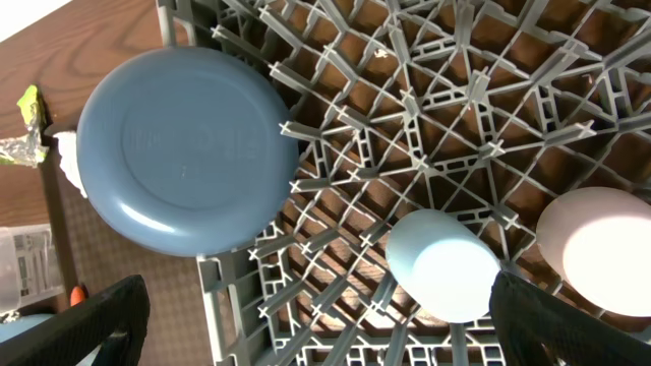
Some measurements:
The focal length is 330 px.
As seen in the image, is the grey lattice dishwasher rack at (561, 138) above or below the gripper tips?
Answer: Above.
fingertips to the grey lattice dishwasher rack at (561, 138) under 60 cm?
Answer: Yes.
